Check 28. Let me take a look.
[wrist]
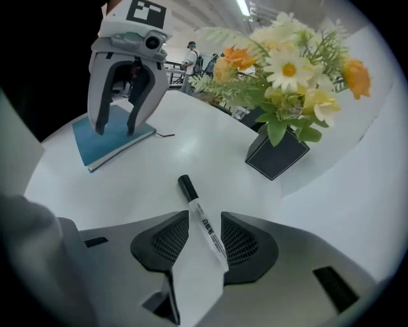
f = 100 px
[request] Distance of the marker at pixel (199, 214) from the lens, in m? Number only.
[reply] 0.120
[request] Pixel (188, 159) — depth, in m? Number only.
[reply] 0.186
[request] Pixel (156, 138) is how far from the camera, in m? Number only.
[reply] 0.192
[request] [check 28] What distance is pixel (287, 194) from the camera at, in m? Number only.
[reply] 0.177
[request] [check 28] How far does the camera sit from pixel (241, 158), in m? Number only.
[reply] 0.245
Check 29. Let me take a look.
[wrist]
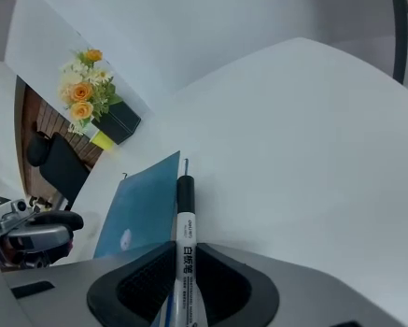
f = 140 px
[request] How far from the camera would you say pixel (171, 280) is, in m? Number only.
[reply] 0.089
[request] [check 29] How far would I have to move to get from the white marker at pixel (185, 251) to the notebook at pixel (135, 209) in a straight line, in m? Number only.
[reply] 0.085
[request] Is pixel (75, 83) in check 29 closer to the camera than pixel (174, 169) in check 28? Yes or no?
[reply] no
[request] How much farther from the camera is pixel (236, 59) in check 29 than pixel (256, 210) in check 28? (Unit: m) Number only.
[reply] 0.197
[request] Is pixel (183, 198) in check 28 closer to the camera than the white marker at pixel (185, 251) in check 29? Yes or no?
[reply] no
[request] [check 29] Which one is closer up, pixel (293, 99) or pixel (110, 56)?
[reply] pixel (293, 99)
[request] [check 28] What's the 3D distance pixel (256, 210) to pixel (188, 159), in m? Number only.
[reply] 0.165
